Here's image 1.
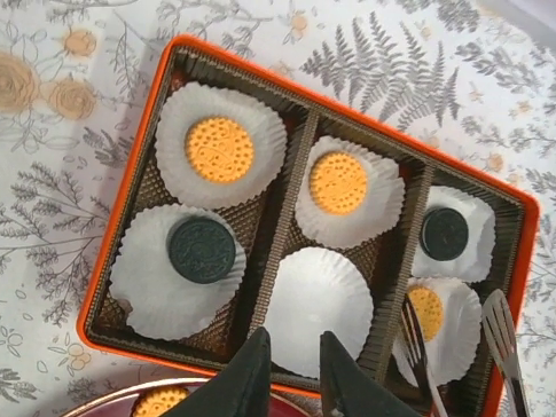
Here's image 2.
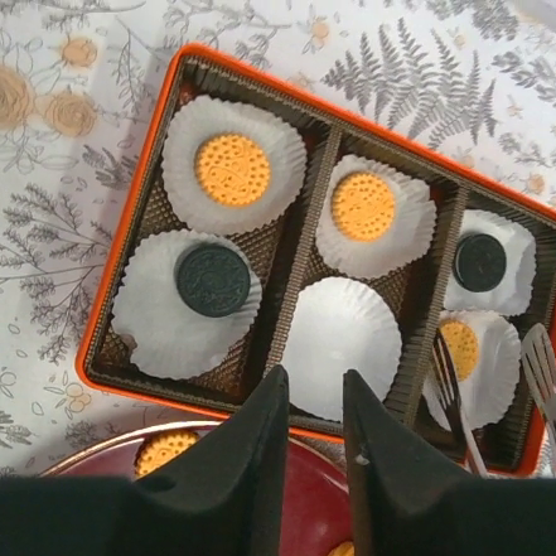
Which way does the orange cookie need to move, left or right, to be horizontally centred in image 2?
Left.
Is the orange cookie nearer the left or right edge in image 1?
Right.
